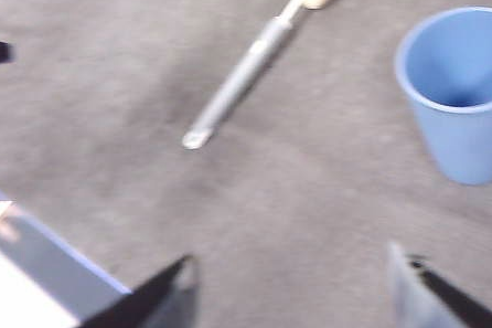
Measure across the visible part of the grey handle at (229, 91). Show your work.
Actual size ≈ 16.5 cm
Endpoints: (188, 147), (284, 20)
Apparent size = √((284 - 188)² + (147 - 20)²) = 159 px
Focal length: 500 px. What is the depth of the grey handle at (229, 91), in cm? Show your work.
Depth = focal length · actual size / apparent size = 500 · 16.5 / 159 = 51.9 cm
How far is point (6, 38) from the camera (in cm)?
68.7
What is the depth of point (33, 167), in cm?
53.2
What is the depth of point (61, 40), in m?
0.642
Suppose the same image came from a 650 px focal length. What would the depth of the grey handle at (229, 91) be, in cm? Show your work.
Depth = focal length · actual size / apparent size = 650 · 16.5 / 159 = 67.5 cm
